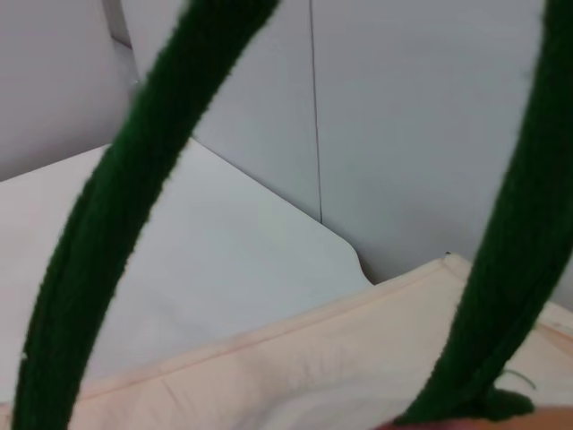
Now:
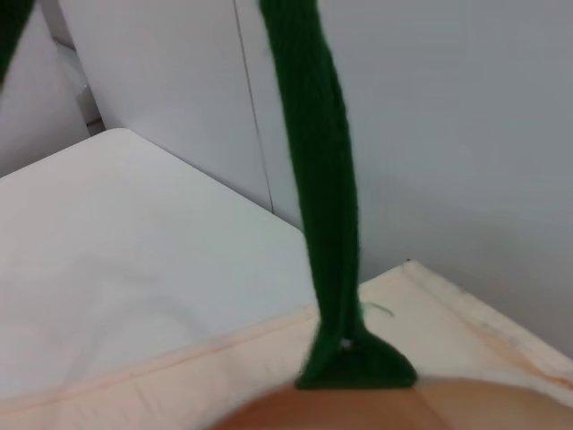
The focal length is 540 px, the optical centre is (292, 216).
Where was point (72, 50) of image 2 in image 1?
[127, 46]
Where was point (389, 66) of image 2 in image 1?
[472, 80]
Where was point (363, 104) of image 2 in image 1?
[437, 117]
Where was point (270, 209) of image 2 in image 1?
[319, 218]
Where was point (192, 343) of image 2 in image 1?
[237, 345]
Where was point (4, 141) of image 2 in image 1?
[54, 129]
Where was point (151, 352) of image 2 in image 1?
[195, 350]
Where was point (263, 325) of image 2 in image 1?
[310, 334]
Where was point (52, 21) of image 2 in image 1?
[111, 14]
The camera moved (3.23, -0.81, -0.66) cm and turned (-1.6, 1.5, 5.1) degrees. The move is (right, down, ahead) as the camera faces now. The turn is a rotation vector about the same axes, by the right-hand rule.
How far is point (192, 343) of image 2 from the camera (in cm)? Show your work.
In image 1: (237, 345)
Lens distortion: small
Without the rotation = (237, 345) rotated by (1.6, -1.5, -5.1) degrees = (234, 334)
Disparity in x = 234 − 192 = 42 px
Pixels from centre = 234 − 292 = -58 px
Depth = (focal length × move right − pixels from centre × move ahead) ÷ disparity = (540 × 3.23 − (-58) × (-0.66)) ÷ 42 = (1744.2 − 38.28) ÷ 42 = 1705.92 ÷ 42 = 40.6 cm
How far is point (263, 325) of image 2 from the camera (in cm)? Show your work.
In image 1: (310, 334)
Lens distortion: small
Without the rotation = (310, 334) rotated by (1.6, -1.5, -5.1) degrees = (305, 317)
Disparity in x = 305 − 263 = 42 px
Pixels from centre = 305 − 292 = 13 px
Depth = (focal length × move right − pixels from centre × move ahead) ÷ disparity = (540 × 3.23 − 13 × (-0.66)) ÷ 42 = (1744.2 − (-8.58)) ÷ 42 = 1752.78 ÷ 42 = 41.7 cm
